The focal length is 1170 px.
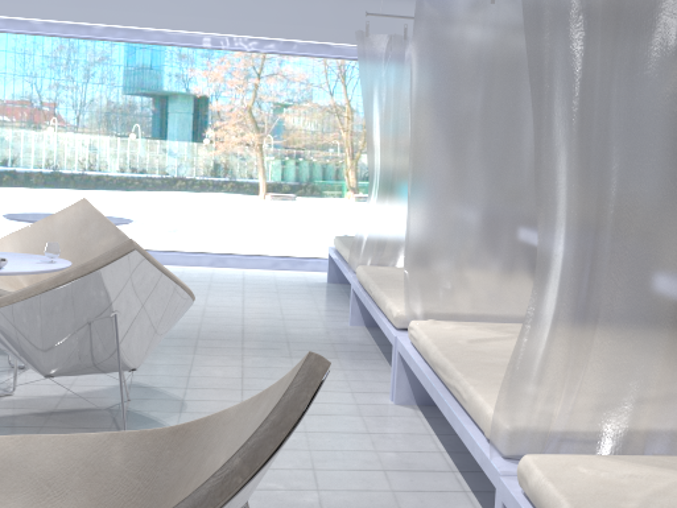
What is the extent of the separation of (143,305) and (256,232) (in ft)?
24.6

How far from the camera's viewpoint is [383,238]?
748cm

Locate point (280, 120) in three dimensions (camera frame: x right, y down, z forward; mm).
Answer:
(-579, -1347, 11910)

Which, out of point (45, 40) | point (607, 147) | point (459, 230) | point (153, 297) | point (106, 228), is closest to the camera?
point (607, 147)

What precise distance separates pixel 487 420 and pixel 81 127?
355 inches

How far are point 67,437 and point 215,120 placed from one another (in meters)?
9.38

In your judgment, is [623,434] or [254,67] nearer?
[623,434]

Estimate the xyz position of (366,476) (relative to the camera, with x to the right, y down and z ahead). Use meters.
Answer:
(0.10, 0.78, 4.11)

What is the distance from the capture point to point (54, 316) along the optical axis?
437cm

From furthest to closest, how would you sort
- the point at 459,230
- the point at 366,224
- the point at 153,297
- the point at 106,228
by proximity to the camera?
the point at 366,224 → the point at 106,228 → the point at 459,230 → the point at 153,297

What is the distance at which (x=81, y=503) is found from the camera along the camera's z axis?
101 inches

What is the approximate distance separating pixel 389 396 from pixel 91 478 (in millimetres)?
2876

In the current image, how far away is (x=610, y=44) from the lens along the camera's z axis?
303 centimetres

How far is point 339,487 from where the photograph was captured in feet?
13.1

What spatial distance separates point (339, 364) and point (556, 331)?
317 centimetres

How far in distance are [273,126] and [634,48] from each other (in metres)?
9.02

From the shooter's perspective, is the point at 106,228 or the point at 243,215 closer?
the point at 106,228

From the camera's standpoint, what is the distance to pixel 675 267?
307 centimetres

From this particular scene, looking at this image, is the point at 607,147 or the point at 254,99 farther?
the point at 254,99

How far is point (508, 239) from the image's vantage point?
17.3ft

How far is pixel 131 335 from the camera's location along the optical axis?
4579 millimetres

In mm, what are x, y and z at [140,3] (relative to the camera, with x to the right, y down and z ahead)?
(-1642, -2097, 9955)

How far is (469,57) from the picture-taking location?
17.1 ft
